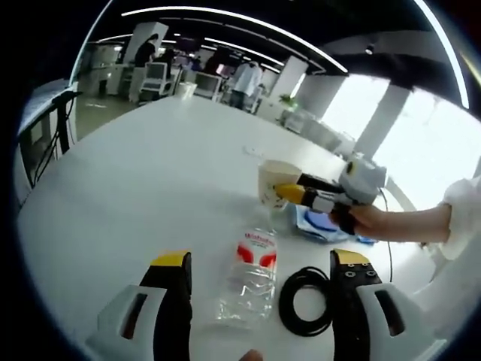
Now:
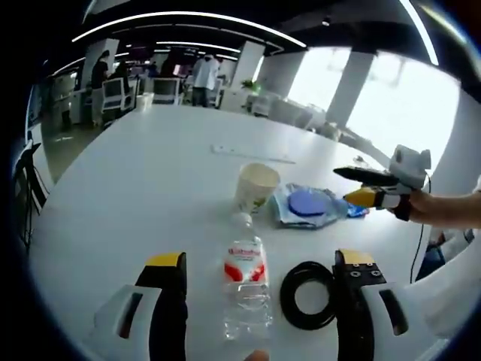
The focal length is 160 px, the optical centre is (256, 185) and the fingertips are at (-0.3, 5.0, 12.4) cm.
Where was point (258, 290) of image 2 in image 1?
[264, 279]
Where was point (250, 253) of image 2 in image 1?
[265, 241]
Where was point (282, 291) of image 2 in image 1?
[281, 295]
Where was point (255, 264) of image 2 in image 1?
[268, 252]
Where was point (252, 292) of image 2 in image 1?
[258, 279]
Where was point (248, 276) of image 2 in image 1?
[258, 260]
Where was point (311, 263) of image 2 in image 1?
[313, 269]
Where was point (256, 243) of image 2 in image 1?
[272, 235]
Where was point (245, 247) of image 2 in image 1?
[262, 235]
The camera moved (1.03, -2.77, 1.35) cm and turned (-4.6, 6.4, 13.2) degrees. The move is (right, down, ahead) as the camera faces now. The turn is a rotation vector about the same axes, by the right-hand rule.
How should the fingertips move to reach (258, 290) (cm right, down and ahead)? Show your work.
Same point in image 1: (264, 279)
Lens distortion: too large to triangulate
Depth ≈ 13.7 cm
Right of the camera ≈ 0.3 cm
Down from the camera ≈ 10.7 cm
Offset = (right, down, depth) - fingertips = (0.3, 10.7, 13.7) - (-0.3, 5.0, 12.4) = (0.6, 5.7, 1.3) cm
Between the fingers? no
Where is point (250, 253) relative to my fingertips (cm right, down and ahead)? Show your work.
Same point in image 1: (265, 241)
Lens distortion: small
Without the rotation = (265, 241) rotated by (4.6, -6.4, -13.2) degrees = (258, 225)
Parallax in y = 225 - 253 = -28 px
Pixels from centre = 225 - 185 = 40 px
Depth = (focal length · move down - pixels from centre · move ahead) / parallax = (160 · (-2.77) - 40 · 1.35) / (-28) = (-443.2 - 54) / (-28) = -497.2 / (-28) = 17.8 cm
Right of the camera ≈ -0.7 cm
Down from the camera ≈ 8.0 cm
Offset = (right, down, depth) - fingertips = (-0.7, 8.0, 17.8) - (-0.3, 5.0, 12.4) = (-0.4, 3.0, 5.4) cm
Between the fingers? no
